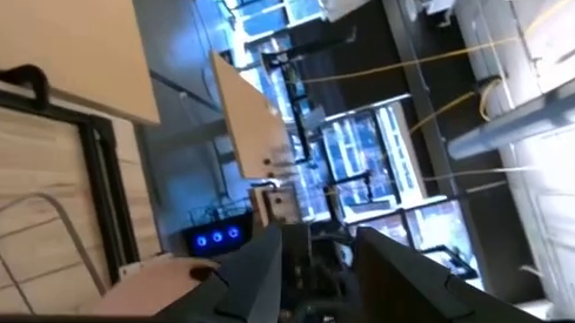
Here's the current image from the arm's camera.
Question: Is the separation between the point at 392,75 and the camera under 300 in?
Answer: Yes.

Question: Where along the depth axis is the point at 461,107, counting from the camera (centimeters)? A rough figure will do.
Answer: The camera is 397 cm from the point at 461,107.

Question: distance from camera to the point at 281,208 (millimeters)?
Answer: Roughly 2566 mm from the viewpoint.

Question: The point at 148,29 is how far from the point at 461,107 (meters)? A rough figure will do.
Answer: Around 3.08 m.

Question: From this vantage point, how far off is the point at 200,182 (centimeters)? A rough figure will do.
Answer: About 304 cm from the camera.

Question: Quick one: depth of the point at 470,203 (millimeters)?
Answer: About 4029 mm.

